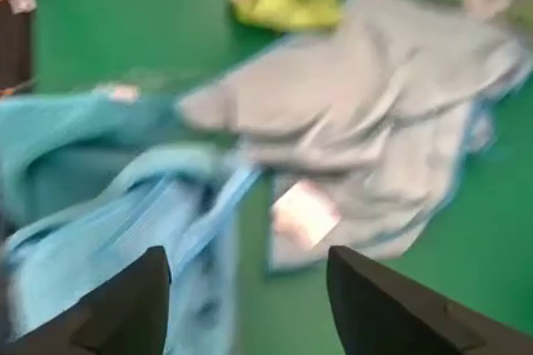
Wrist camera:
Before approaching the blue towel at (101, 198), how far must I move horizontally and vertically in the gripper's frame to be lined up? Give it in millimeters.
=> 86 to the left / 45 down
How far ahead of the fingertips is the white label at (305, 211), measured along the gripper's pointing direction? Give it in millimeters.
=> 245
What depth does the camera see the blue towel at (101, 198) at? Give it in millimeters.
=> 298
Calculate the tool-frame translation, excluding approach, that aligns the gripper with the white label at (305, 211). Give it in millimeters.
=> 74 to the right / 79 down
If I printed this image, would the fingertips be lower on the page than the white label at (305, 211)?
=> yes
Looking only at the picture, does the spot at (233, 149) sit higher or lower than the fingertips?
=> higher
